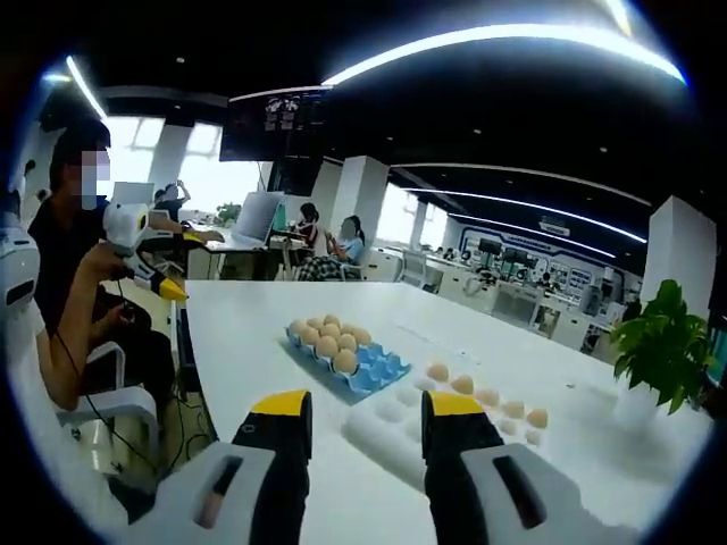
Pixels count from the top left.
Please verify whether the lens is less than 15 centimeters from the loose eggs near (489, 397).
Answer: no
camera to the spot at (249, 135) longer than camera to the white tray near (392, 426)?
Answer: yes
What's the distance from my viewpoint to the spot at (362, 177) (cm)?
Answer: 441.0 centimeters
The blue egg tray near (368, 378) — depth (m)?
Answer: 0.370 meters
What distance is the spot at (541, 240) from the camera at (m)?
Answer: 4.503 meters
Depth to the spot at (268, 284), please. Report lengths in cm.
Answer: 86.0 centimeters
